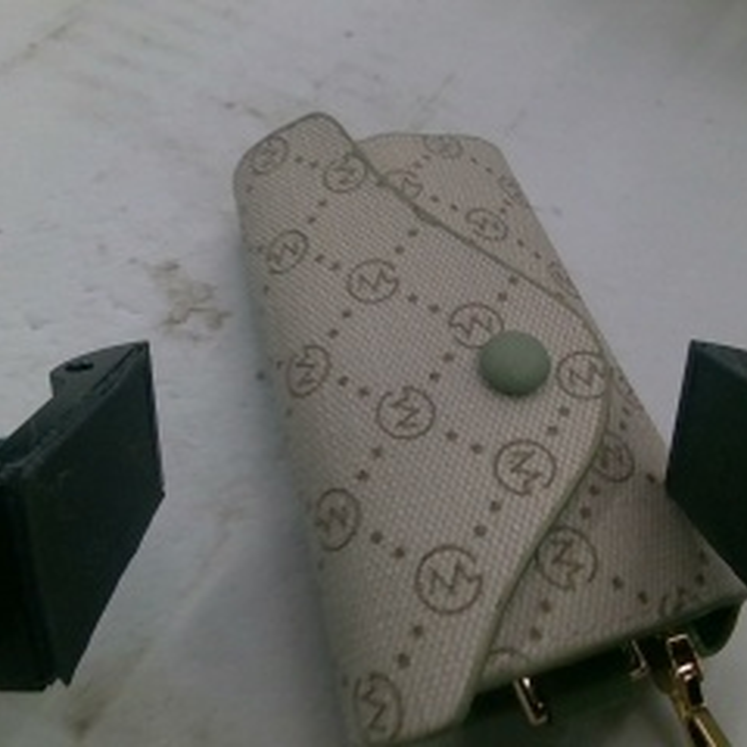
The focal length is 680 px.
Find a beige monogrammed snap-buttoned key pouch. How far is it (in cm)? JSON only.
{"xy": [512, 555], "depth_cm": 8.7}
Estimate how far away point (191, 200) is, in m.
0.155
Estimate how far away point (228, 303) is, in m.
0.140
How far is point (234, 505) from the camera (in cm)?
11.7
